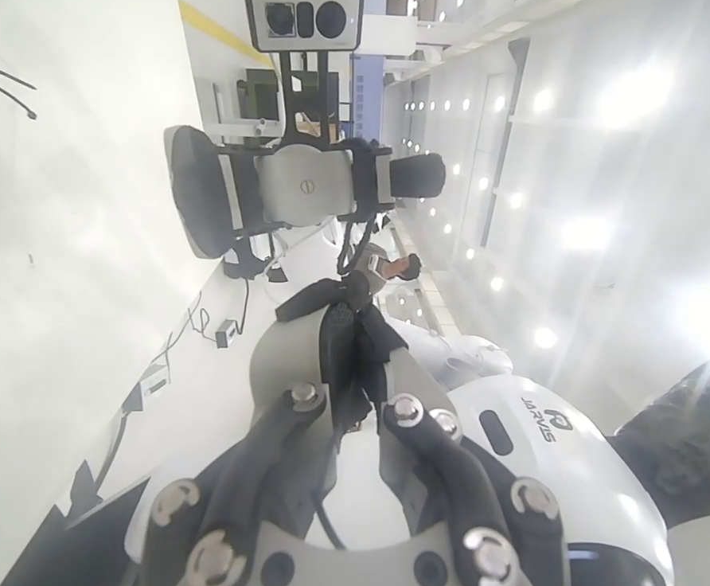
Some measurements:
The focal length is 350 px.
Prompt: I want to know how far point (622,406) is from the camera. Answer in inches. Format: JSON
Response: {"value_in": 151.1}

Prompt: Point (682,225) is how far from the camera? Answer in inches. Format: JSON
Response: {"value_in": 135.7}

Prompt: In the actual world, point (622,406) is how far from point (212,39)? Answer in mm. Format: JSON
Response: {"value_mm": 5237}

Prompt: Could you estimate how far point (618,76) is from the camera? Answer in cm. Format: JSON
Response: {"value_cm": 421.0}

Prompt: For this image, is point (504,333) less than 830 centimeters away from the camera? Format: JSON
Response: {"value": true}

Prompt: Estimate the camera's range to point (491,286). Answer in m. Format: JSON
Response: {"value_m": 6.035}

